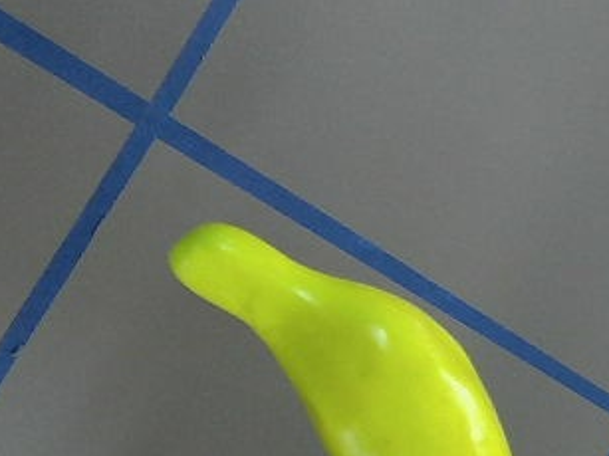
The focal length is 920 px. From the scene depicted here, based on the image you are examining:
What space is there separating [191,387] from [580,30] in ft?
0.84

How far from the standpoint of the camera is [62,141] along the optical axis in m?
0.34

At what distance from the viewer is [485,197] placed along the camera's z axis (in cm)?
46.3

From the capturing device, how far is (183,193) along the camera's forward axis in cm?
37.2

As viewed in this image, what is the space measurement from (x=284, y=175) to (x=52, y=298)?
0.11 metres

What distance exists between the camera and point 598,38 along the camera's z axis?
1.537ft

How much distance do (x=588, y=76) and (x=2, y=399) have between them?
321mm

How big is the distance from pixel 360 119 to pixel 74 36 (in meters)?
0.14

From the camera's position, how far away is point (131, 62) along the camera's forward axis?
13.45 inches

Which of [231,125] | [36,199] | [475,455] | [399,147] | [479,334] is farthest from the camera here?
[479,334]

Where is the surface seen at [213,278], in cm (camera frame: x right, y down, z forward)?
(-1.8, 1.0, 17.9)

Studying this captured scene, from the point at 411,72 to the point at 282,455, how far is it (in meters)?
0.19

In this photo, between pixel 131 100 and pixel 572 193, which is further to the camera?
pixel 572 193

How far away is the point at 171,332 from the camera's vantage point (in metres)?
0.39

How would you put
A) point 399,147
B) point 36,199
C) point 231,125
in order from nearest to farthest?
point 36,199, point 231,125, point 399,147

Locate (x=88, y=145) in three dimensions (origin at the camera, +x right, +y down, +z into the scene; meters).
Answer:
(-0.082, -0.031, 0.344)

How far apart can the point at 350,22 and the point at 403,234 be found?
0.11 m

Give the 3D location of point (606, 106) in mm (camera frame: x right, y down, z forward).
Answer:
(159, -65, 488)

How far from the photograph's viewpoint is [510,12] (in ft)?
1.42

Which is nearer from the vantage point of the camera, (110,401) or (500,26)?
(110,401)

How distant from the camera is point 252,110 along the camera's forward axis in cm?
37.6

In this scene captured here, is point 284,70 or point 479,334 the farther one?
point 479,334

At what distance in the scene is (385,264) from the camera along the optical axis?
44.2 centimetres
